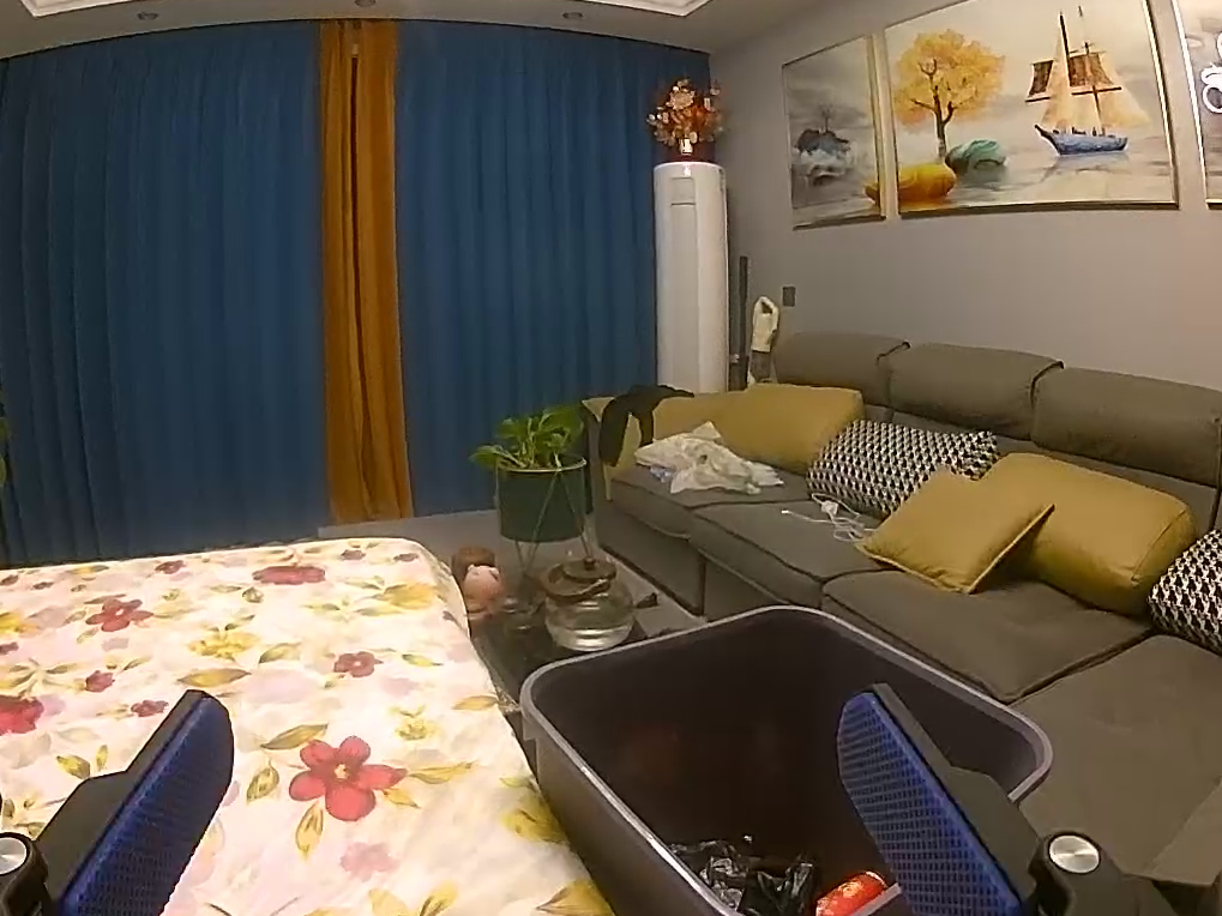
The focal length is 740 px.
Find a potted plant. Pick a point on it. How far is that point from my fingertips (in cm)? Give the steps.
Where the fingertips would meet: at (539, 701), depth ≈ 12.9 cm
Potted plant: at (534, 456), depth ≈ 156.7 cm
Forward = object depth − fingertip depth = 156.7 − 12.9 = 143.8 cm
Right of the fingertips ≈ 0.2 cm
Down from the fingertips ≈ -12.4 cm
Straight-line distance = √(forward² + right² + down²) = √(143.8² + 0.2² + (-12.4)²) = 144.3 cm
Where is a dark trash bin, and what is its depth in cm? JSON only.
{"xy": [706, 731], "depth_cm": 47.0}
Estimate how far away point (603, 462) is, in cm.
300.2
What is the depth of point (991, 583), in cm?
151.0
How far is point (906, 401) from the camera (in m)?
2.308
